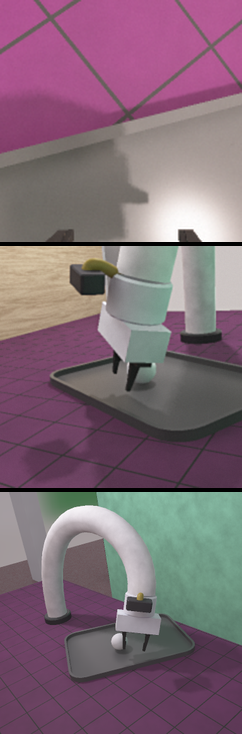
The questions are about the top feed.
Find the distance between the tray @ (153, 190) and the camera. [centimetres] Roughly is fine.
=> Roughly 15 cm from the viewpoint.
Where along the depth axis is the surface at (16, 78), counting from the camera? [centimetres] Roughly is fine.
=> Roughly 14 cm.
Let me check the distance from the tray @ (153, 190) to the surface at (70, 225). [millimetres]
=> About 42 mm.
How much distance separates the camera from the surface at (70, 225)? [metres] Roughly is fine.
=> Roughly 0.14 m from the viewpoint.
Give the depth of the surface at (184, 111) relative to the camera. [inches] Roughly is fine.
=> Maybe 6 in.
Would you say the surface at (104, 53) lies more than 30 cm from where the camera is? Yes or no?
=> no
